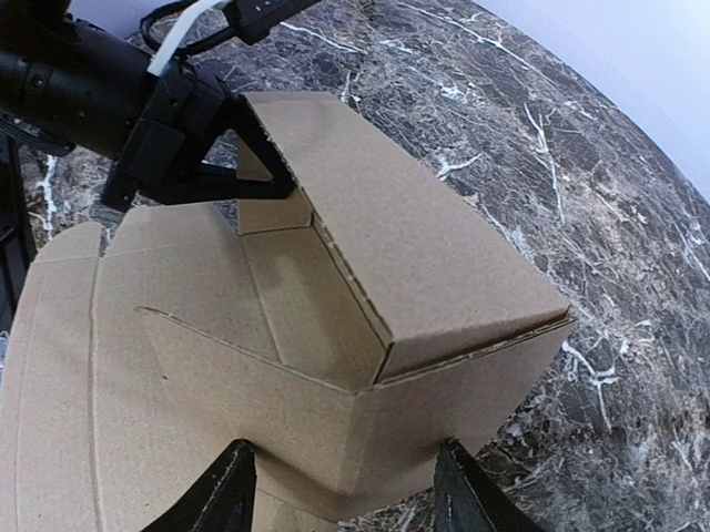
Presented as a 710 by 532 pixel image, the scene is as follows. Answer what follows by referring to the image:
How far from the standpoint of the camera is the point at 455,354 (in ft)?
0.252

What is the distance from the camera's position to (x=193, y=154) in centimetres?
16.4

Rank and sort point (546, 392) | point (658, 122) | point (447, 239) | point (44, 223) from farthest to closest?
1. point (658, 122)
2. point (44, 223)
3. point (546, 392)
4. point (447, 239)

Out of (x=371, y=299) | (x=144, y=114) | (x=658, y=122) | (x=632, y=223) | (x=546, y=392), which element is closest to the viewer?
(x=371, y=299)

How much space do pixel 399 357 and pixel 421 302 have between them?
13 millimetres

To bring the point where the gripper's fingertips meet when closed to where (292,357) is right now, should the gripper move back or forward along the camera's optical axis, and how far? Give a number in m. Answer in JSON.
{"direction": "forward", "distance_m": 0.096}

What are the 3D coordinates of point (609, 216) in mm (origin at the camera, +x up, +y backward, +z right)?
(54, -334, 281)

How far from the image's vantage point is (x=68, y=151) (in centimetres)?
15.3

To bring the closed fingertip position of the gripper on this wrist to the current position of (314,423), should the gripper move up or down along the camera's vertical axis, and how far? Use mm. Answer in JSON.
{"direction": "up", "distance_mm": 17}

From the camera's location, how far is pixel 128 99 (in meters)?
0.136

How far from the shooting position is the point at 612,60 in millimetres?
404

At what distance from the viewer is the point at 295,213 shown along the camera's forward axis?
0.240m

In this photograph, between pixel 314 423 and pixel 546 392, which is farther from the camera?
pixel 546 392

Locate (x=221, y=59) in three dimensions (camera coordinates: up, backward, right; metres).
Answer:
(0.254, -0.400, -0.151)

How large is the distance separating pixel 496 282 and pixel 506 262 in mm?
10

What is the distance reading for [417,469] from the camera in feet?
0.341

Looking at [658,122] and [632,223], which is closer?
[632,223]

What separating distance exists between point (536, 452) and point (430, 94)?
0.366m

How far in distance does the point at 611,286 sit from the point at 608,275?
0.012 metres

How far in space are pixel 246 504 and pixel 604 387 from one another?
305 mm

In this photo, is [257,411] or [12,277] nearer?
[257,411]

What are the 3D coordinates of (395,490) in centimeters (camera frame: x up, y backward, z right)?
(-7.3, -10.9, 1.7)

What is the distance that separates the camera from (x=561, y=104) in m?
0.402

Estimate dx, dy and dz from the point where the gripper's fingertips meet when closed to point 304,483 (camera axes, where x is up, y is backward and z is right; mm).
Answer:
(-12, -6, -12)

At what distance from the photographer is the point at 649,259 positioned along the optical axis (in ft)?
1.036

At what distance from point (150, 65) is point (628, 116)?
58.4 centimetres

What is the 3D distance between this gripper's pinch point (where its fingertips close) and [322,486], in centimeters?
1.4
